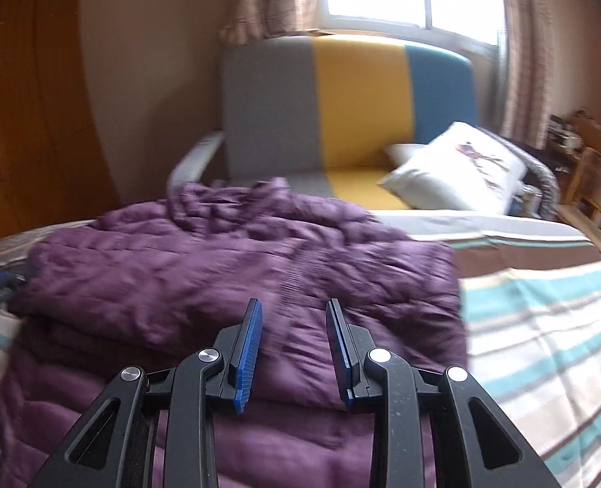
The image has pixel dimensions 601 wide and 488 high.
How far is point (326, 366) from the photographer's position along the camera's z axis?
0.438 ft

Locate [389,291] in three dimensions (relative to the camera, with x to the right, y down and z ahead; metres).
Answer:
(0.062, 0.034, 0.174)

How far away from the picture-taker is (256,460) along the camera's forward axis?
101mm

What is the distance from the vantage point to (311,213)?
0.273 meters

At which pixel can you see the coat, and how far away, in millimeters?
(231, 265), 174 millimeters

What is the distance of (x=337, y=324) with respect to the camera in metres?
0.092

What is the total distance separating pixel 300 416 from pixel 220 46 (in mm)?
1280

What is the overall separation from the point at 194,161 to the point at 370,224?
1.740ft

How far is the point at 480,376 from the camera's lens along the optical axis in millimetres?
146

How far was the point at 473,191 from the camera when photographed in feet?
1.709

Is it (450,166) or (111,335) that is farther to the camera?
(450,166)

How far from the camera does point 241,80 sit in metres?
0.777

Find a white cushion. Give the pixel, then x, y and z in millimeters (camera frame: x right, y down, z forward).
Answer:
[455, 167], at (398, -193, 562)

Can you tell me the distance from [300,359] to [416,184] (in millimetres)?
561

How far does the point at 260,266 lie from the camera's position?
0.175 metres

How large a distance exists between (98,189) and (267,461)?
1.612 m

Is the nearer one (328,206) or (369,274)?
(369,274)

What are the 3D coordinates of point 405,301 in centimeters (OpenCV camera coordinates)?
(7.3, 4.1, 17.0)

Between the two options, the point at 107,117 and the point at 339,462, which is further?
the point at 107,117
